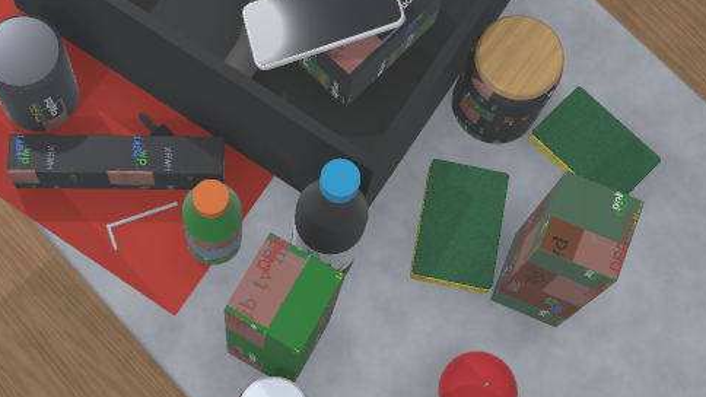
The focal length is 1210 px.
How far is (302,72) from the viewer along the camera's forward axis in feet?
3.84

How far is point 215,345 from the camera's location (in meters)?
1.09

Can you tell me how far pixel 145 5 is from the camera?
3.865 ft

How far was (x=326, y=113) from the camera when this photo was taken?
45.72 inches

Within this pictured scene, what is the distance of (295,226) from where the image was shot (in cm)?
101.0

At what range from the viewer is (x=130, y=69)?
44.15 inches

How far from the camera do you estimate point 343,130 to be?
1158 millimetres
